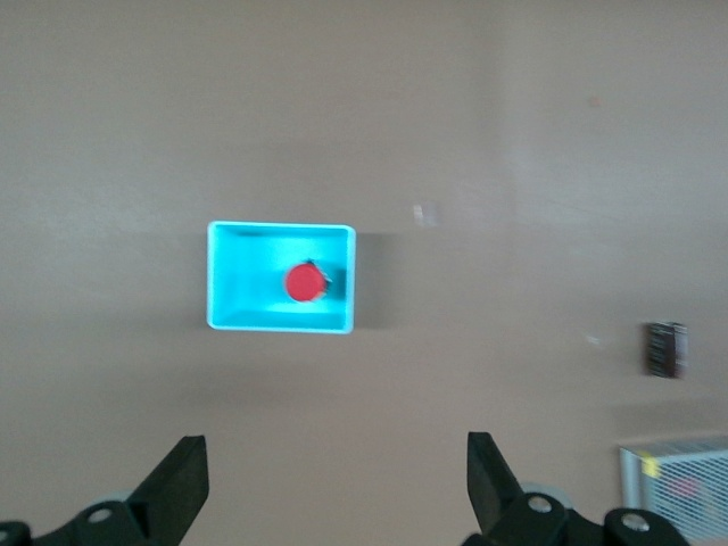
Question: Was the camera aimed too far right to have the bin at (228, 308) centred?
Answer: Yes.

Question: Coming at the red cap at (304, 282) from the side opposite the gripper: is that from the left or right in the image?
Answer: Left.

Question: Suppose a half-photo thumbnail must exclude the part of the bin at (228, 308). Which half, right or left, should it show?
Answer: Right.

